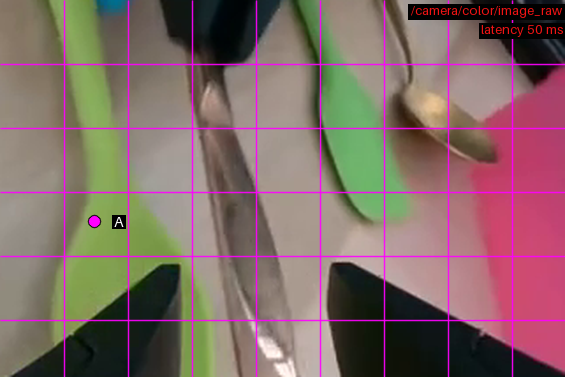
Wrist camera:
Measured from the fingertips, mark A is 6 centimeters away.
